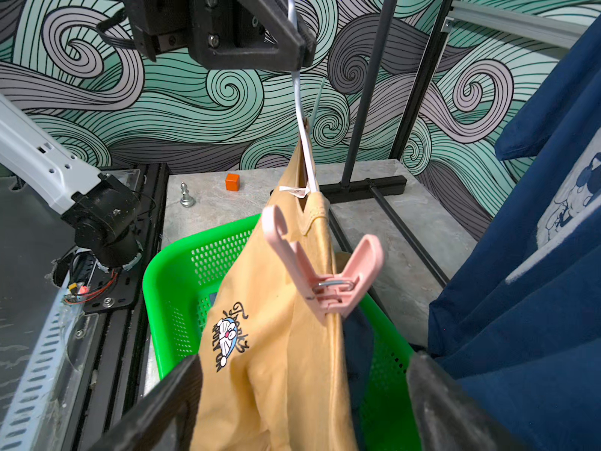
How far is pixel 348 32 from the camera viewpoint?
607 millimetres

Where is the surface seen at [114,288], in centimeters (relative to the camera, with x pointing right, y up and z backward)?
(-30.8, -9.8, -41.9)

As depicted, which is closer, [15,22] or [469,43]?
[15,22]

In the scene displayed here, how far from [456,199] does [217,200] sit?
2.084ft

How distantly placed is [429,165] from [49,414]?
924 mm

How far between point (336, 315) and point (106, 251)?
448 mm

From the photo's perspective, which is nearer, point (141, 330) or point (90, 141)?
point (141, 330)

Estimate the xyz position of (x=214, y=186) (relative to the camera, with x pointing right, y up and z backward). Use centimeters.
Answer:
(-22.1, 9.4, -65.4)

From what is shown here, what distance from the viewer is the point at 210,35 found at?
164 mm

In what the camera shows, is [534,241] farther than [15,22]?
No

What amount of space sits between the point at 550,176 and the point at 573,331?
232 millimetres

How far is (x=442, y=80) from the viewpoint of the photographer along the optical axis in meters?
0.697

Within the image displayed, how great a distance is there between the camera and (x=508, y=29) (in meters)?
0.510

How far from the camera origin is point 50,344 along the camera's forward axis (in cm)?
36.3

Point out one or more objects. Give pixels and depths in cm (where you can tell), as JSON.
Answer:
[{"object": "neck tag", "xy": [294, 190]}, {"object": "chest logo", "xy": [228, 339], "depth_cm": 23.9}, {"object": "pink clothespin", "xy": [340, 298]}]

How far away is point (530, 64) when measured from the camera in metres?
0.499

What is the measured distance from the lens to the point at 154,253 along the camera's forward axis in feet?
1.642

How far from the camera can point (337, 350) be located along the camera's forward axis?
10.1 centimetres
